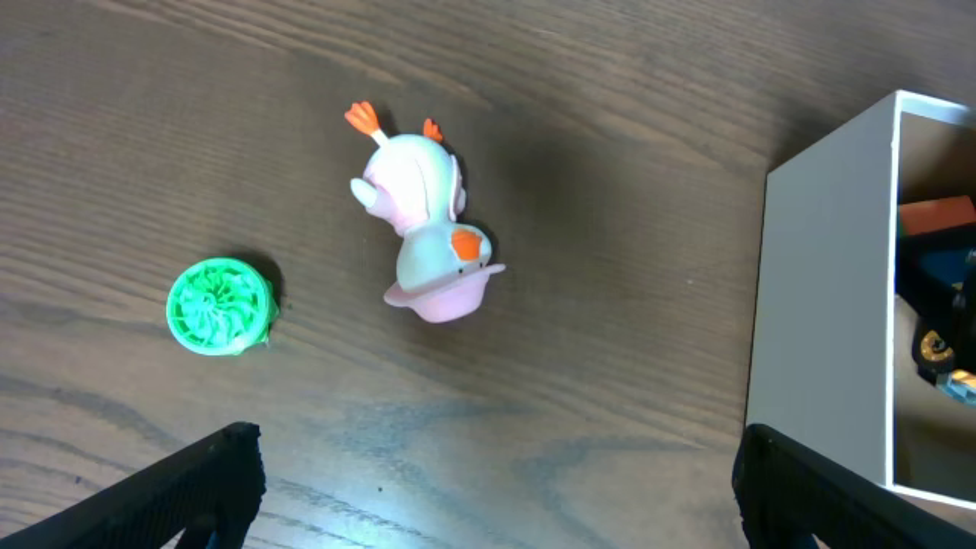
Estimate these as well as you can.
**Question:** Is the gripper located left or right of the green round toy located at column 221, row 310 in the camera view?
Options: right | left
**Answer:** right

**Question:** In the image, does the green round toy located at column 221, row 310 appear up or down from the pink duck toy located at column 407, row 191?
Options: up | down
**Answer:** down

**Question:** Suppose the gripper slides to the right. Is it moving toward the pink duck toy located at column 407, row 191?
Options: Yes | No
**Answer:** No

